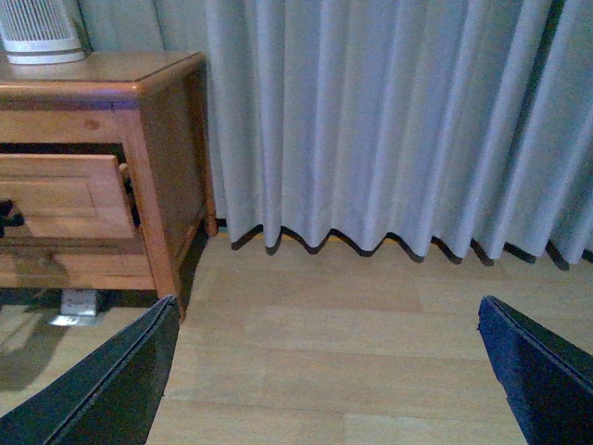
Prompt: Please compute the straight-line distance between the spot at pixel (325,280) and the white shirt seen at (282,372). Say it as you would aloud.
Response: not in this picture

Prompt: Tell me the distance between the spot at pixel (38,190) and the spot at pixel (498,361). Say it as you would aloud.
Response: sixty-nine centimetres

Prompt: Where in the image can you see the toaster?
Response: not in the image

